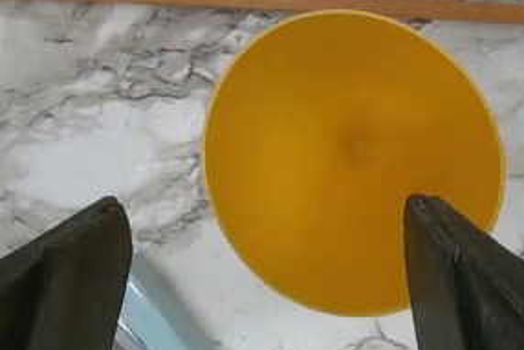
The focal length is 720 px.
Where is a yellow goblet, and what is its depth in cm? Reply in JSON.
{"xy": [352, 158], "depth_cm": 30.5}
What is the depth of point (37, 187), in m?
0.380
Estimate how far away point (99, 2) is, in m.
0.376
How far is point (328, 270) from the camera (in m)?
0.215
